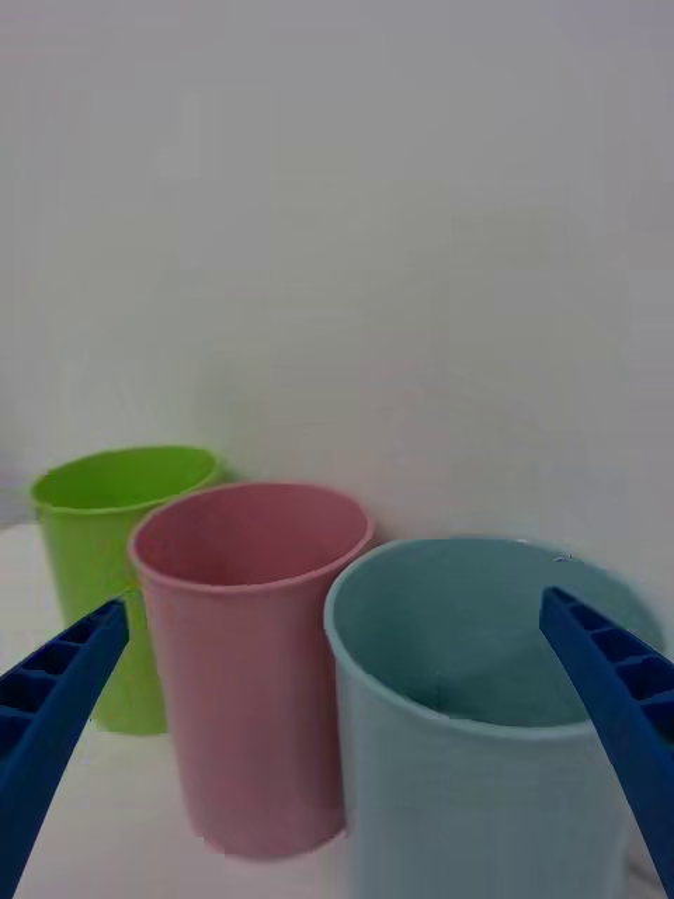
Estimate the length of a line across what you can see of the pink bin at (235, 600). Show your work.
Physical size ≈ 26.4 cm
Edges: (251, 483), (251, 857)
Apparent size = 857 - 483 = 374 px
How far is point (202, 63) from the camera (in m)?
0.432
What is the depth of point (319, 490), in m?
0.432
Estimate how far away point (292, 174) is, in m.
0.404
